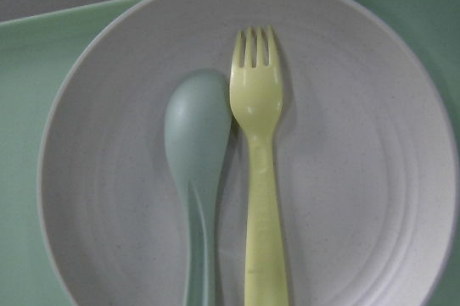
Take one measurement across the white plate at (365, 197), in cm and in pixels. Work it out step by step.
Physical size ≈ 20.2 cm
Edges: (40, 188), (458, 188)
Apparent size = 458 - 40 = 418 px
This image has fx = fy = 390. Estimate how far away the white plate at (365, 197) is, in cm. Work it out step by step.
Distance = focal length * physical size / apparent size = 390 * 20.2 / 418 = 18.8 cm
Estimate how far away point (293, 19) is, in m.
0.195
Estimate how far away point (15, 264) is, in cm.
23.0
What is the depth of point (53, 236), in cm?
19.8
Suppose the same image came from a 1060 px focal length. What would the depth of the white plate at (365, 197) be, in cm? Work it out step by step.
Distance = focal length * physical size / apparent size = 1060 * 20.2 / 418 = 51.2 cm
